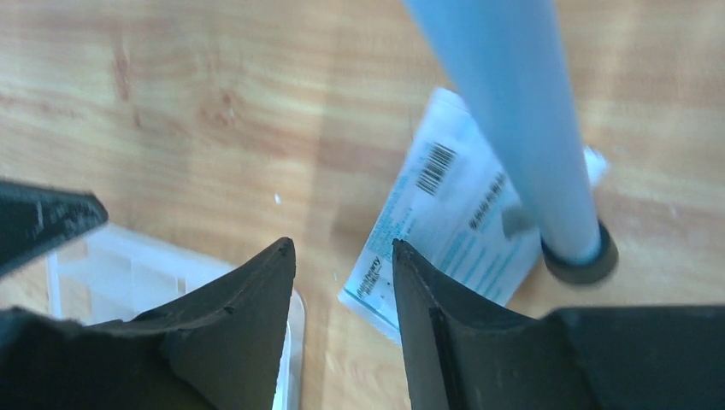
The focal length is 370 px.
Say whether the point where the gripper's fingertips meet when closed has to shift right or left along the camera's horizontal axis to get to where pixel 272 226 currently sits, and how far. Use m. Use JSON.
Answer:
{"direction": "left", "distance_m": 0.038}

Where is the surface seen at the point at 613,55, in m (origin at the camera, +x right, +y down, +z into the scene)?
(0.078, -0.045, 0.111)

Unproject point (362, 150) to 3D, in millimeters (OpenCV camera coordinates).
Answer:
(2, -22, 156)

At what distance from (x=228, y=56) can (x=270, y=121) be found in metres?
0.042

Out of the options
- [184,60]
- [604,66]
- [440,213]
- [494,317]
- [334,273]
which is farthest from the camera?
[184,60]

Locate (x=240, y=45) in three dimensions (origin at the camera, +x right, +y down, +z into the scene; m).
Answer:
(-0.058, -0.077, 0.180)

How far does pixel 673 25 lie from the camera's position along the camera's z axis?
0.342 ft

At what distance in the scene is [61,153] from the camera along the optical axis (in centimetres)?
27.3

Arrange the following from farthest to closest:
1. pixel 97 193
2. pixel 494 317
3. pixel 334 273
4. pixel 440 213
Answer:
pixel 97 193 → pixel 334 273 → pixel 440 213 → pixel 494 317

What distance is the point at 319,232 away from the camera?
17.2 centimetres

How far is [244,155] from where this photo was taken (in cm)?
18.7

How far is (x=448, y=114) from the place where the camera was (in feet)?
0.445

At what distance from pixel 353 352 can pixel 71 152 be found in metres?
0.253

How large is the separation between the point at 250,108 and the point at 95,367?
0.507 feet

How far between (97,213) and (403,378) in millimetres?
149

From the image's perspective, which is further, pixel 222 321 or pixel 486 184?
pixel 486 184

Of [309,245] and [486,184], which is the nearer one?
[486,184]

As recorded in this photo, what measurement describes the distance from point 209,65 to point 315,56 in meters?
0.067

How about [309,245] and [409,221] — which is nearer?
[409,221]

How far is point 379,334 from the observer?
164 mm

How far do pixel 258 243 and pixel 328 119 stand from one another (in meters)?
0.076

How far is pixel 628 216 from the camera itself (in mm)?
115

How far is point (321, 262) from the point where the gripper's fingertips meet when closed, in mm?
29

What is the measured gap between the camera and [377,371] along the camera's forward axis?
167mm

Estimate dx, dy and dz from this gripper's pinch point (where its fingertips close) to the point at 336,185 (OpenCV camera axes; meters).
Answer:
(-0.004, -0.026, 0.015)

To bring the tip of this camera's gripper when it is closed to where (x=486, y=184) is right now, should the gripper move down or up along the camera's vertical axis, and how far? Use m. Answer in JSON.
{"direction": "up", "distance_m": 0.024}

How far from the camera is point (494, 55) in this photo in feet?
0.132
